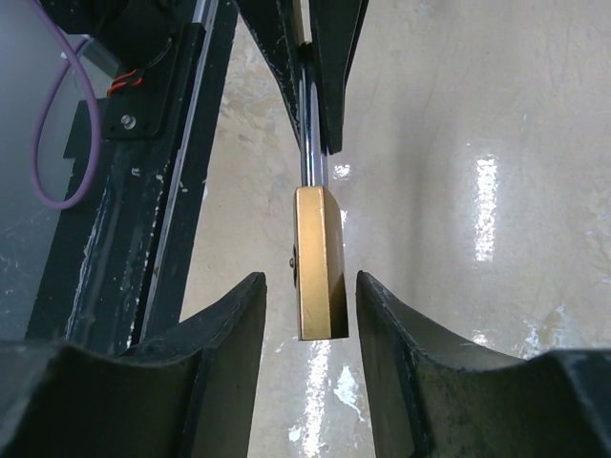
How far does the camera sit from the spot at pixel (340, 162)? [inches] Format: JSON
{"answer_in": 11.5}
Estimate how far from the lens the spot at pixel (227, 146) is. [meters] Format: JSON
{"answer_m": 0.330}
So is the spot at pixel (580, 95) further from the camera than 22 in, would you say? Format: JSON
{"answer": false}
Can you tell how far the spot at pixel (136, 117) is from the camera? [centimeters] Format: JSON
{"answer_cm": 35.5}
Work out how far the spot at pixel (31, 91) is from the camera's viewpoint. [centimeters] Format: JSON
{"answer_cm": 41.8}
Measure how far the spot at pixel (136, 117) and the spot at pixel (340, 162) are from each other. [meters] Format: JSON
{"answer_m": 0.208}
